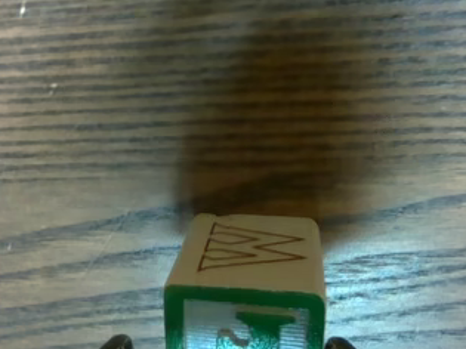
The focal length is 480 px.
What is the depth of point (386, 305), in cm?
11.8
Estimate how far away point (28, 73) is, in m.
0.11
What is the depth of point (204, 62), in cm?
10.2
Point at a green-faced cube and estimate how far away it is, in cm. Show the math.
Pixel: (244, 293)
Endpoints: (165, 309), (323, 317)
Span in the image = √((323 - 165)² + (317 - 309)²) = 158 px
Physical span ≈ 2.9 cm
Depth = focal length · physical span / span in the image = 480 · 2.9 / 158 = 8.8 cm
